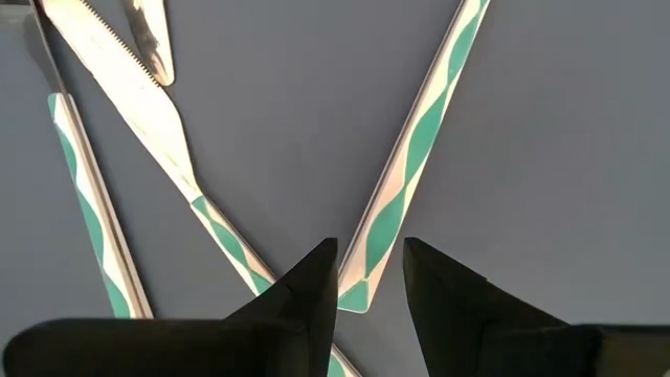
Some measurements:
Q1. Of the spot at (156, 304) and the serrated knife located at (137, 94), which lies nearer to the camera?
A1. the serrated knife located at (137, 94)

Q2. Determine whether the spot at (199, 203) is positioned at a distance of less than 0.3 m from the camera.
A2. yes

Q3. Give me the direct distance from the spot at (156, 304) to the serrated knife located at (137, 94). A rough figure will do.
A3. roughly 0.09 m

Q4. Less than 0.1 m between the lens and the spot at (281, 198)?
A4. no

